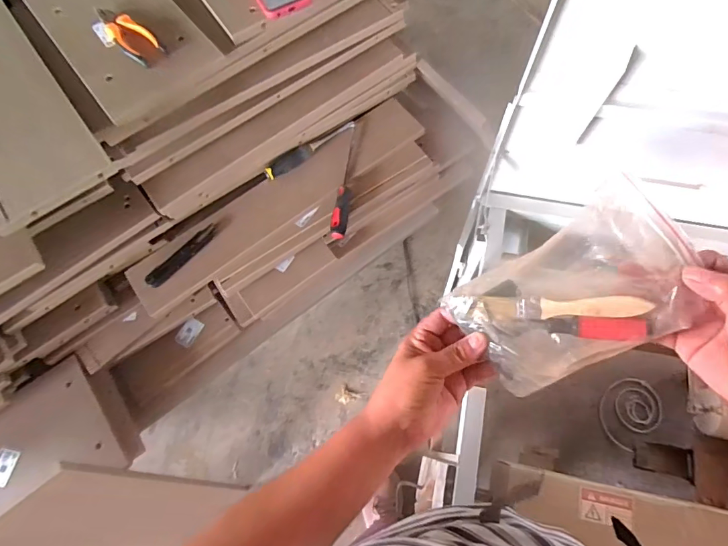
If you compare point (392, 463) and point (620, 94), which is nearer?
point (392, 463)

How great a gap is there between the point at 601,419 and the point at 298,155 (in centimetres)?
113.7

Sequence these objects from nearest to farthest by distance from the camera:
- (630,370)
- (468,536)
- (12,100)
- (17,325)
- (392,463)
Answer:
(468,536), (392,463), (12,100), (17,325), (630,370)

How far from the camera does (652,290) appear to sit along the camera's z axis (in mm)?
348

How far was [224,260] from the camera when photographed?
909 millimetres

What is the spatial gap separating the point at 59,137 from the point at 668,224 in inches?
29.63

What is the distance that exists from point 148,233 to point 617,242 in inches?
32.28

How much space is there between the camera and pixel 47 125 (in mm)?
666

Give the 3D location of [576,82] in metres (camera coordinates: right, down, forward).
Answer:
(0.219, -0.196, 0.441)

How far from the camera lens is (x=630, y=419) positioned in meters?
1.280

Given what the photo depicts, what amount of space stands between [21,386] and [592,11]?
1113mm

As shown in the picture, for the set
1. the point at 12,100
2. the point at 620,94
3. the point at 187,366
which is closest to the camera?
the point at 620,94

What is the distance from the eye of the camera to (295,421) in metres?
1.379

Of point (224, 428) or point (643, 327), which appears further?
point (224, 428)

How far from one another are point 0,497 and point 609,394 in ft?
4.823

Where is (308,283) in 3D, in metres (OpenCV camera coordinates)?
(-0.115, 0.022, 0.952)

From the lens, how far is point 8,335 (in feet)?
2.702

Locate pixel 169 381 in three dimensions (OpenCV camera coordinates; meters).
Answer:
(-0.403, 0.225, 0.963)

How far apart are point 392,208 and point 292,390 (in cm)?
70.9

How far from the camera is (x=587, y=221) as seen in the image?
375 mm

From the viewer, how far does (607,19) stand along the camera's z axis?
0.365 meters

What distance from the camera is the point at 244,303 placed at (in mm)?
910
